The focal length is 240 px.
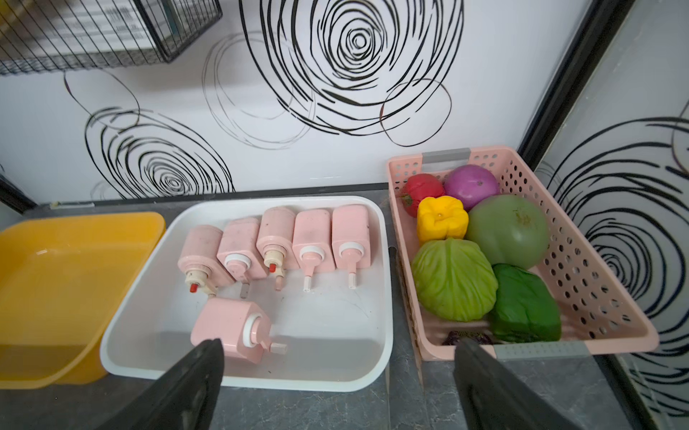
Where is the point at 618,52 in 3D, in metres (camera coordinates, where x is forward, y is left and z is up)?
(0.308, -0.361, 0.193)

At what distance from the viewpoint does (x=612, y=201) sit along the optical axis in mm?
319

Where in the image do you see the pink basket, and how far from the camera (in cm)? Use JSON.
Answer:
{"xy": [558, 345], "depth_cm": 22.0}

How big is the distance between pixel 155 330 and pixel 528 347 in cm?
45.9

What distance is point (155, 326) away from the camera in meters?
0.348

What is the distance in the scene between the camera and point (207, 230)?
36.1 cm

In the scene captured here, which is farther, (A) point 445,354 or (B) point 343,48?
(B) point 343,48

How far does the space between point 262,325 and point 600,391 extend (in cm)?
38.2

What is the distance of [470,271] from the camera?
27.2 cm

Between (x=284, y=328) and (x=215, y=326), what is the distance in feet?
0.321

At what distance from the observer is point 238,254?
34.1 centimetres

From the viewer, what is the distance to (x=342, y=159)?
503 millimetres

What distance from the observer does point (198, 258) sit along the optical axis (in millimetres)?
333

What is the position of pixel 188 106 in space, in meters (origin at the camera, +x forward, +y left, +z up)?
(0.452, 0.280, 0.189)

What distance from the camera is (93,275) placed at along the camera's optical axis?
1.448ft

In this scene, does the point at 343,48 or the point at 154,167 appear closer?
the point at 343,48

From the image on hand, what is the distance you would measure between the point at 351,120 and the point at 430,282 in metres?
0.302

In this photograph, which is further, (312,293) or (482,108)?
(482,108)
